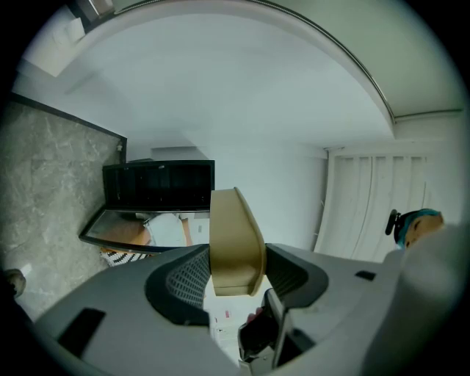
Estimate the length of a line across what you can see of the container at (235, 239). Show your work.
True size ≈ 4.8 cm
Edges: (209, 243), (264, 241)
Apparent size = √((264 - 209)² + (243 - 241)²) = 55 px
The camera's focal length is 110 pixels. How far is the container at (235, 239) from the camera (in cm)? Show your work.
Depth = focal length × true size / apparent size = 110 × 4.8 / 55 = 9.6 cm
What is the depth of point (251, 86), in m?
0.448
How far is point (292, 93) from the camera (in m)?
0.464
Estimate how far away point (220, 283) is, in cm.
8.3
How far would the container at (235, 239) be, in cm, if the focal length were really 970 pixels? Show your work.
Depth = focal length × true size / apparent size = 970 × 4.8 / 55 = 84.7 cm
